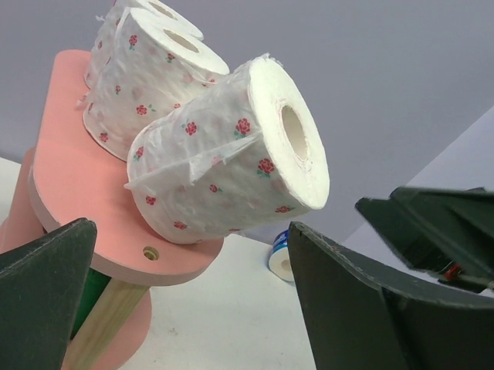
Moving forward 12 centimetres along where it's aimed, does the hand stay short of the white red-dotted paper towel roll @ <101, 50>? yes
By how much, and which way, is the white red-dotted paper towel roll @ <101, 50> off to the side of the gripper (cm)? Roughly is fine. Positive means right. -11
